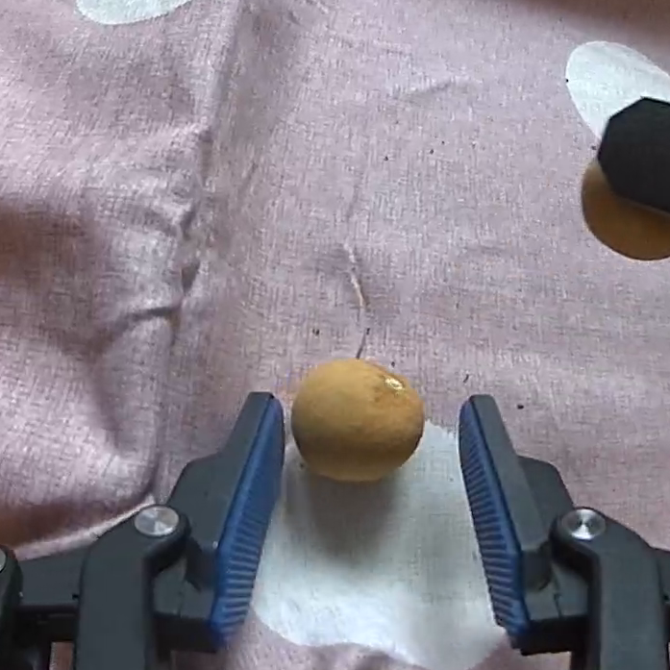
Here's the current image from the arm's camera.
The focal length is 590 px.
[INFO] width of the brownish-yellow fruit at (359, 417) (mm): 26
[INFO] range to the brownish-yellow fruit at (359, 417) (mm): 110
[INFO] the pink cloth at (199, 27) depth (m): 0.131
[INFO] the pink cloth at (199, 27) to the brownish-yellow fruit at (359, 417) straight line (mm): 98
